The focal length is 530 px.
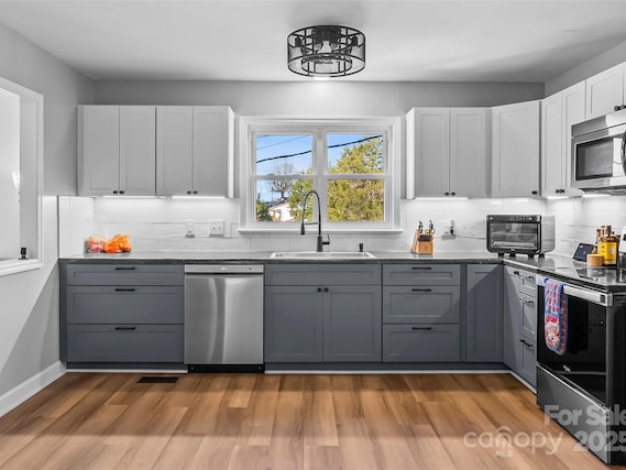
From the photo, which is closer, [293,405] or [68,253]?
[293,405]

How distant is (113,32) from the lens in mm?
3414

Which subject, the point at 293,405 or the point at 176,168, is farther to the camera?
the point at 176,168

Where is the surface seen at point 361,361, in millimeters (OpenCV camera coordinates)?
(363, 949, 3956)

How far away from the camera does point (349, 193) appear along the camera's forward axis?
4.71m

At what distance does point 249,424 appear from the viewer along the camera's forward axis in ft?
9.80

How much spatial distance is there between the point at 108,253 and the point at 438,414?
2.87 metres

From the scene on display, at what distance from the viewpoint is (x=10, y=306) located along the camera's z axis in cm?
328

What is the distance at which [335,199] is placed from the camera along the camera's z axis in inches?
185

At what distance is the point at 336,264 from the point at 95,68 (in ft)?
8.21

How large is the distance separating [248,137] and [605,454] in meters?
3.45

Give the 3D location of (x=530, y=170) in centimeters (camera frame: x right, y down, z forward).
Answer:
(169, -50, 412)

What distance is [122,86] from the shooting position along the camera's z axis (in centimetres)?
458

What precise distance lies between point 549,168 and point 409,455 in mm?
2444

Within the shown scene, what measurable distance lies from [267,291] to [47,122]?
78.5 inches

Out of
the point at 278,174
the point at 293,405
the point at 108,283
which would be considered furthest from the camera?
the point at 278,174

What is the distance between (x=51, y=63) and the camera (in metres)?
3.83

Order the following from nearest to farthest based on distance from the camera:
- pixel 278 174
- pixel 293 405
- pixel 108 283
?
pixel 293 405, pixel 108 283, pixel 278 174

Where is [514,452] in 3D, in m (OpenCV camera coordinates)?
(1.00, 1.09, 2.64)

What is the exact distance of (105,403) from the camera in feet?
10.9

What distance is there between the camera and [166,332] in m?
3.95

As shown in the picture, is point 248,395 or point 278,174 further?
point 278,174

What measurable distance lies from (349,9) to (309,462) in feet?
8.02
